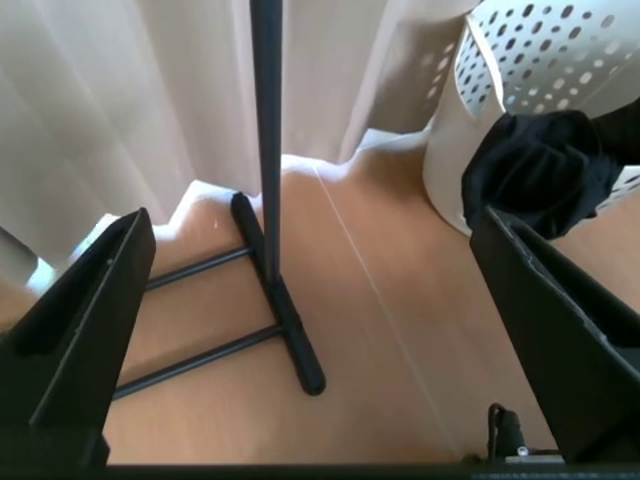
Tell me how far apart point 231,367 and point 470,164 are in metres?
0.50

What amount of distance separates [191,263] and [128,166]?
24.8 cm

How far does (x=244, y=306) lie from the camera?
795mm

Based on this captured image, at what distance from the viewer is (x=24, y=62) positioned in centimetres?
46.1

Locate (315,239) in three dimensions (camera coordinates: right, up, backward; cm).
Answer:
(-1.2, 0.2, -87.3)

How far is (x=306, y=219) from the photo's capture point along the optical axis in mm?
892

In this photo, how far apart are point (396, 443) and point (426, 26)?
2.237 feet

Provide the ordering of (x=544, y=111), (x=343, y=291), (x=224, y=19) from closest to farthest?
(x=224, y=19)
(x=343, y=291)
(x=544, y=111)

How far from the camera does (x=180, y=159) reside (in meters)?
0.77

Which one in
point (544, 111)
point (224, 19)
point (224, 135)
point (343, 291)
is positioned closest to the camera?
point (224, 19)

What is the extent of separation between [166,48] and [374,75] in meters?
0.34

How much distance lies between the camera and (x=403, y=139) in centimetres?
99.4

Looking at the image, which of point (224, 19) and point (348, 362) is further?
point (348, 362)

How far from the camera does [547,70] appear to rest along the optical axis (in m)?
0.90

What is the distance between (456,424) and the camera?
74.4 cm

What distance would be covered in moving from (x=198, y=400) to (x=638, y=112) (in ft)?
2.61

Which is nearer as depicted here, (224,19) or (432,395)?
(224,19)

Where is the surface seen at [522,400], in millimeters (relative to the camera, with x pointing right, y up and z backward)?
(343, -274, -773)

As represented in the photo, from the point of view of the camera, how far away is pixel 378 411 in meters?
0.74

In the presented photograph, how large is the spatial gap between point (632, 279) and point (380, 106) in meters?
0.60

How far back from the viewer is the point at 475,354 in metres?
0.80

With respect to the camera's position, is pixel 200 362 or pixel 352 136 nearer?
pixel 200 362

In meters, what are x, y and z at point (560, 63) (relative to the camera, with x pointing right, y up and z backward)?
(0.463, 0.343, -0.882)
